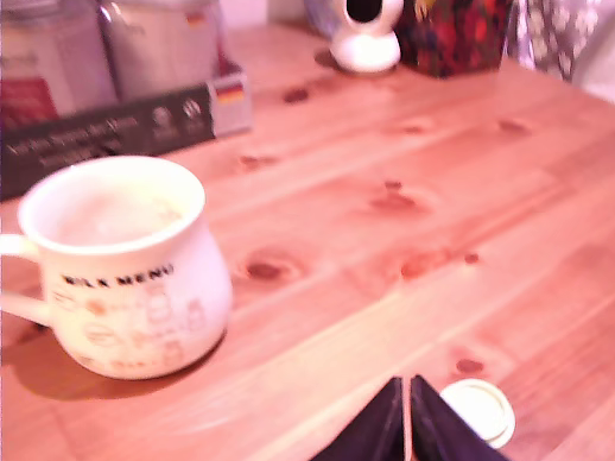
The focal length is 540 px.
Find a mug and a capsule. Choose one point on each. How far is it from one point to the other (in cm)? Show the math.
Mug: at (125, 264), depth ≈ 24.1 cm
Capsule: at (481, 410), depth ≈ 24.9 cm
Gap in the image plane ≈ 17.3 cm
Depth gap = 24.9 - 24.1 = 0.8 cm
Straight-line distance = √(gap in the image plane² + depth gap²) = √(17.3² + 0.8²) = 17.3 cm
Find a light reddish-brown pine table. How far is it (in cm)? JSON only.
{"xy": [570, 247], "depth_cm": 41.6}
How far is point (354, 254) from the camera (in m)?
0.39
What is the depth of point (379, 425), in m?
0.10
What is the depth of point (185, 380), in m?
0.29
